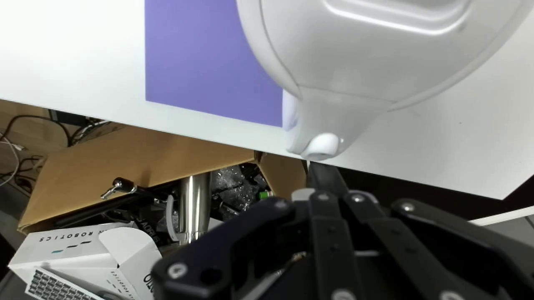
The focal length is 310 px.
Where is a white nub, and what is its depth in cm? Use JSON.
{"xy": [322, 145], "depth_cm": 17.7}
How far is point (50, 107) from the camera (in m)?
0.36
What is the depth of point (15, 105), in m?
1.18
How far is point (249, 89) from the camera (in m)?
0.35
